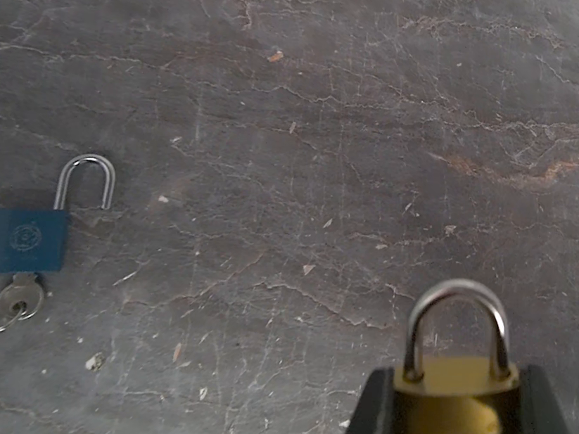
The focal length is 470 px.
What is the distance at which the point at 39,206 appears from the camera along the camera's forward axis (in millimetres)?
254

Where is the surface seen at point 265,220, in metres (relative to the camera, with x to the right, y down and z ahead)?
(-0.010, 0.001, 0.269)

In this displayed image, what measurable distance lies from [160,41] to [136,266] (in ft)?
0.343

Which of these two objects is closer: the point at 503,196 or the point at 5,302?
the point at 5,302

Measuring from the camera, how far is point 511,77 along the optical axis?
303 mm

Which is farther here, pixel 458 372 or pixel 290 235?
pixel 290 235

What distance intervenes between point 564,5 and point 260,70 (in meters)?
0.247

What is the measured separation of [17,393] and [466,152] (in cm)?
24.0

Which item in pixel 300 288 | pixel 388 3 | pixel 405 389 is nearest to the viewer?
pixel 405 389

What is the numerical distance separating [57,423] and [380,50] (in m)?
0.226

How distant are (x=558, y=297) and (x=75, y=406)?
0.870ft

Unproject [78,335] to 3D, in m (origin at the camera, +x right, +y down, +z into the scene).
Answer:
(-0.083, 0.044, 0.253)

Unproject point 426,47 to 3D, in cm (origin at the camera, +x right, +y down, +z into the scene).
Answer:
(8.8, -10.4, 29.3)

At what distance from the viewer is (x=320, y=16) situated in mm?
282

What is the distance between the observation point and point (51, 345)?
0.825 feet

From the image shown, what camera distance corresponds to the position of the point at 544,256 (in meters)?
0.296

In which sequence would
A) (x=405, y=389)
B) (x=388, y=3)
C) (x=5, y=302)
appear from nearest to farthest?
(x=405, y=389) < (x=5, y=302) < (x=388, y=3)

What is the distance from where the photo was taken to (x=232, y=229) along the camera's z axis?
10.47 inches

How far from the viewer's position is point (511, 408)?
0.080 meters

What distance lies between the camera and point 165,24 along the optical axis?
0.268 metres

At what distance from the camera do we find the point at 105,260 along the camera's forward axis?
25.7 centimetres

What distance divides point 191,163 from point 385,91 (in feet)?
0.377

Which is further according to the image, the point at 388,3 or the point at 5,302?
the point at 388,3
